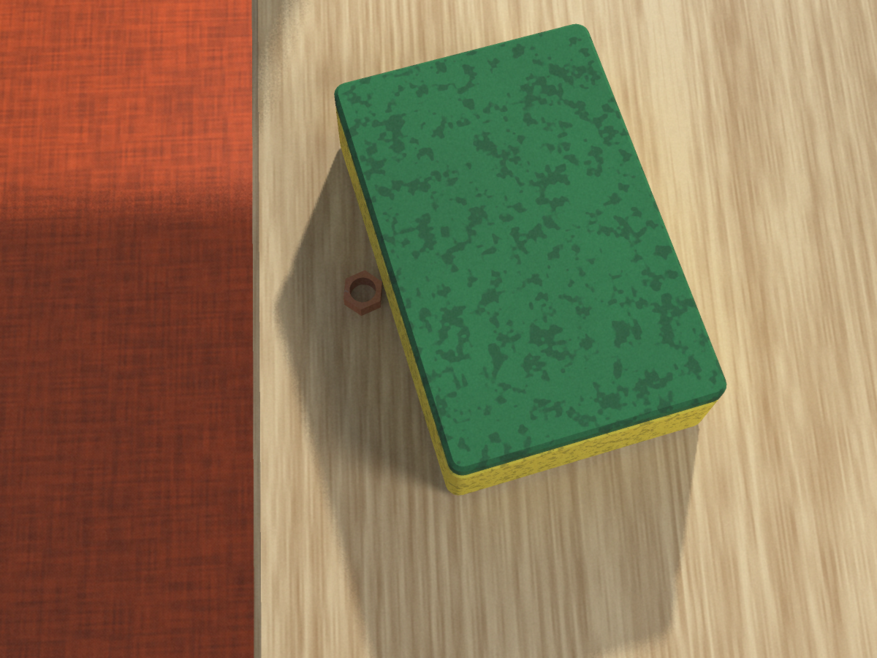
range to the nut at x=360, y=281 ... 34 centimeters
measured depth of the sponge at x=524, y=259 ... 31 centimeters
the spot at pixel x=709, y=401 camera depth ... 30 centimeters
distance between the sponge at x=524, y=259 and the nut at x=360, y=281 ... 5 centimeters
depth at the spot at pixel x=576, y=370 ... 30 centimeters
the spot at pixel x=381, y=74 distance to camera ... 33 centimeters
